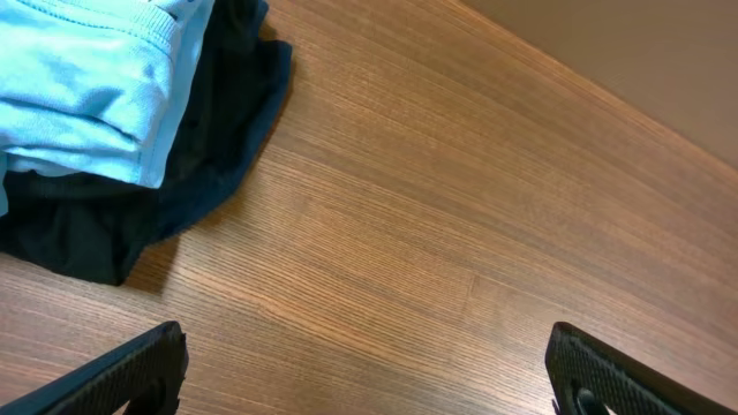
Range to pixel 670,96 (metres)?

about 0.427 m

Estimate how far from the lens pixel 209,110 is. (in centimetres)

about 24.7 cm

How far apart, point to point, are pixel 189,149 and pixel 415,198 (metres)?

about 0.190 m

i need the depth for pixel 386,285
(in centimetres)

about 31.5 cm

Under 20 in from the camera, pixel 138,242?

yes

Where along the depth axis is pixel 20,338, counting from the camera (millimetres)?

about 237 mm

